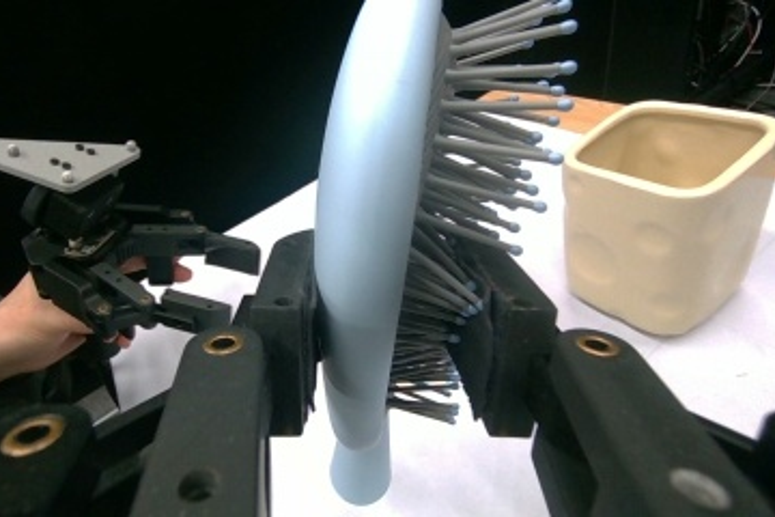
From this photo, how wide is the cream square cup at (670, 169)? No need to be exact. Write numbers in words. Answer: ten centimetres
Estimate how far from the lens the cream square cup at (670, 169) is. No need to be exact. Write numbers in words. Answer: twenty-nine centimetres
